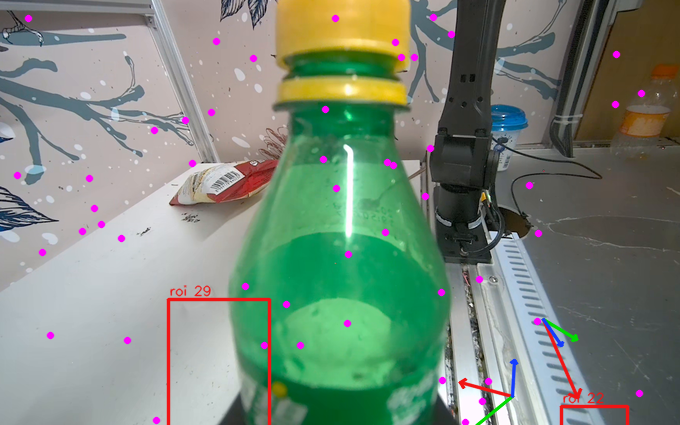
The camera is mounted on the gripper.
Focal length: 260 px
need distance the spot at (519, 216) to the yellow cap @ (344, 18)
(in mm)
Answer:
503 mm
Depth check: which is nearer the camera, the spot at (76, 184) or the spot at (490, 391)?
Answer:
the spot at (490, 391)
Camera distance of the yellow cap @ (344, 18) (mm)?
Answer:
46 mm
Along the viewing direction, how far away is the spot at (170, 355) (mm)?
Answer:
324 mm
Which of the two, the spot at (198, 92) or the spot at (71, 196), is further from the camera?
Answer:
the spot at (198, 92)
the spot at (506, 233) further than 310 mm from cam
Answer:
yes
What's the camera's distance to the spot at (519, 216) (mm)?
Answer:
445 mm
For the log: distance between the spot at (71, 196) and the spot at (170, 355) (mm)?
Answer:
509 mm
